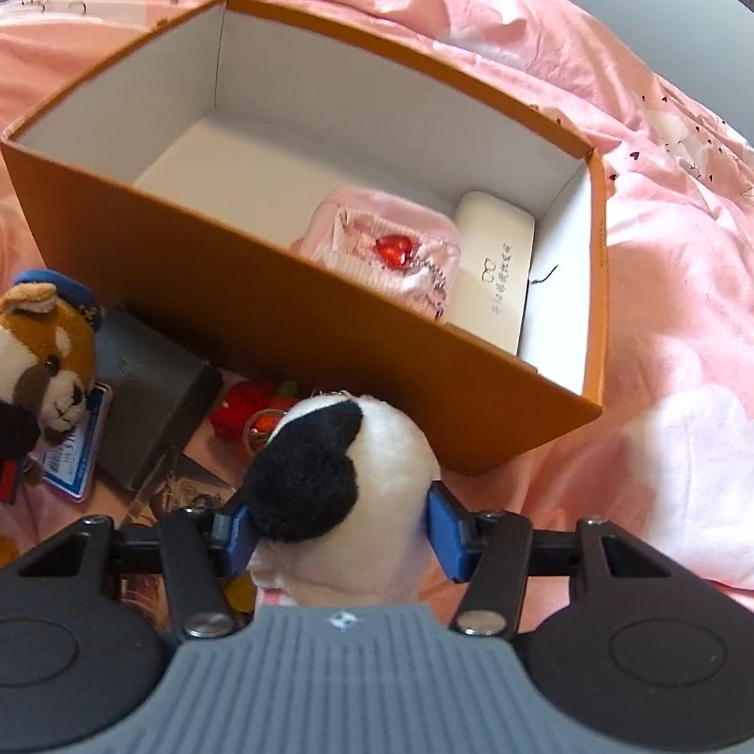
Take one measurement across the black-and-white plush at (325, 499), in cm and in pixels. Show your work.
True size ≈ 5.0 cm
Edges: (244, 495), (425, 506)
Apparent size = sqrt((425 - 244)^2 + (506 - 495)^2) = 181 px
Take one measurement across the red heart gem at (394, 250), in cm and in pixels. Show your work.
True size ≈ 2.3 cm
Edges: (375, 241), (412, 259)
Apparent size = sqrt((412 - 375)^2 + (259 - 241)^2) = 41 px
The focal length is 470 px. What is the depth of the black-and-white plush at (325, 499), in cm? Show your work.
Distance from the camera = focal length * true size / apparent size = 470 * 5.0 / 181 = 13.0 cm
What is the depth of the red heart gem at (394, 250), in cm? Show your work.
Distance from the camera = focal length * true size / apparent size = 470 * 2.3 / 41 = 26.4 cm
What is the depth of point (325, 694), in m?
0.043
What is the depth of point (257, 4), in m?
0.246
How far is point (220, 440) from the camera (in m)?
0.224
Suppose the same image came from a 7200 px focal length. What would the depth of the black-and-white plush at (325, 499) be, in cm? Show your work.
Distance from the camera = focal length * true size / apparent size = 7200 * 5.0 / 181 = 198.9 cm
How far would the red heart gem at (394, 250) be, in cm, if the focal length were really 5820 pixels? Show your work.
Distance from the camera = focal length * true size / apparent size = 5820 * 2.3 / 41 = 326.5 cm
